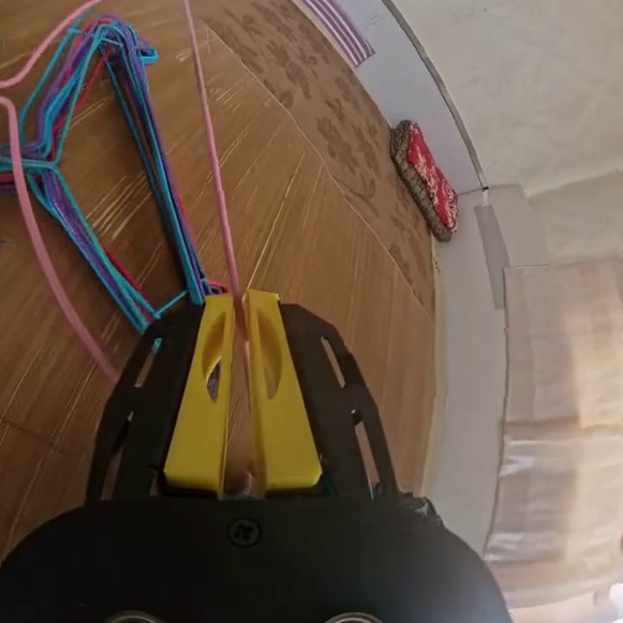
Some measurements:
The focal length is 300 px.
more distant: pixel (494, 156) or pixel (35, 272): pixel (494, 156)
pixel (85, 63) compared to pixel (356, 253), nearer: pixel (85, 63)
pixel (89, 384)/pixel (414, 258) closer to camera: pixel (89, 384)
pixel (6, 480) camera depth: 15.8 cm
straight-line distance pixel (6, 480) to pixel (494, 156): 252.3 cm
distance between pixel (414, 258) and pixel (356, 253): 59.1 cm
